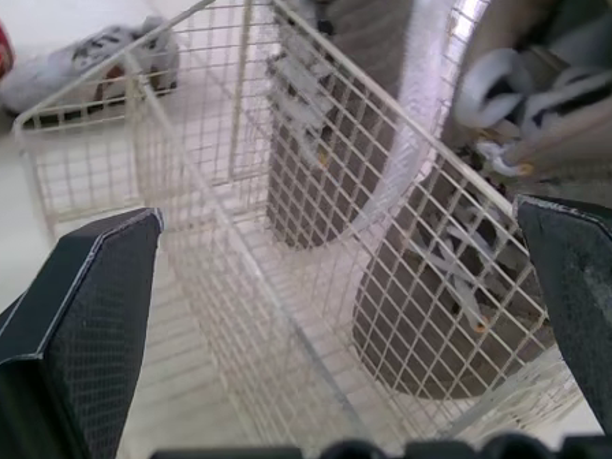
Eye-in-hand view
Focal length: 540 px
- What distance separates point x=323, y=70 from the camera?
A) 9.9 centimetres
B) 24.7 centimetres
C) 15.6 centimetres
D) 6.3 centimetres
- B) 24.7 centimetres
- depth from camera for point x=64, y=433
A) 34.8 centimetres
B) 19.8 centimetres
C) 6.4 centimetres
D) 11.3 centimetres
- C) 6.4 centimetres
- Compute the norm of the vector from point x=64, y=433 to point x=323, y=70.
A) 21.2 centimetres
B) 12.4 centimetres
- A) 21.2 centimetres
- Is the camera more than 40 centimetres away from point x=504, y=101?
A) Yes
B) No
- B) No
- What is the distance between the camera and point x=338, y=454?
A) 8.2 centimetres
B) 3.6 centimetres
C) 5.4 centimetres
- C) 5.4 centimetres
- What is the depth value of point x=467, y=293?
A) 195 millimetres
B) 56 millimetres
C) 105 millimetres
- A) 195 millimetres
